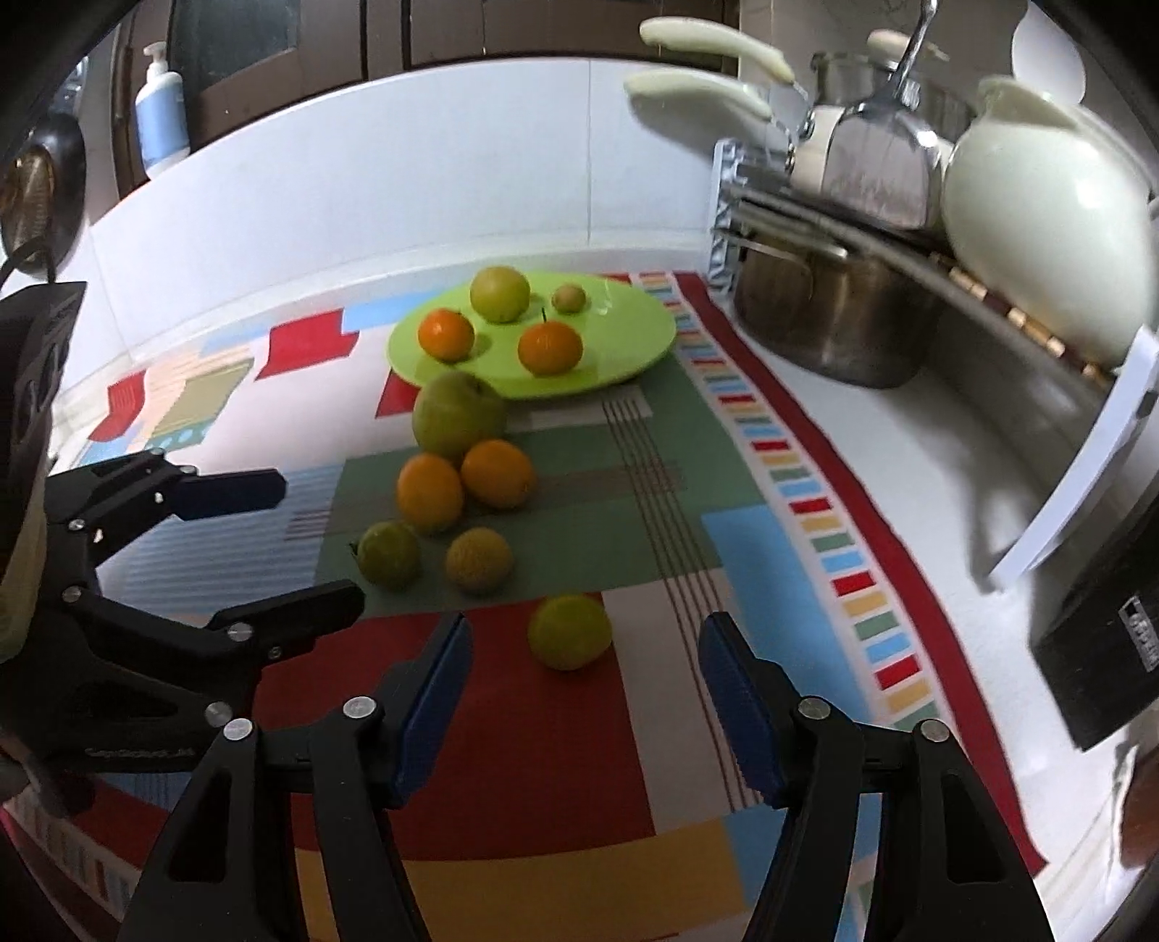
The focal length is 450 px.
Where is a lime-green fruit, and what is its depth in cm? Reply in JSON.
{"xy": [568, 631], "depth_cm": 14.6}
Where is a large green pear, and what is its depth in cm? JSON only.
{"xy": [456, 414], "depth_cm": 20.6}
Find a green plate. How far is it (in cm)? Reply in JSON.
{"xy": [637, 341], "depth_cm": 30.6}
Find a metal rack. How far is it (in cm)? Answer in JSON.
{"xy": [869, 232], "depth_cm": 20.3}
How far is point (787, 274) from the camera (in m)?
0.279
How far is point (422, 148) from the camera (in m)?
0.294
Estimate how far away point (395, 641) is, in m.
0.163
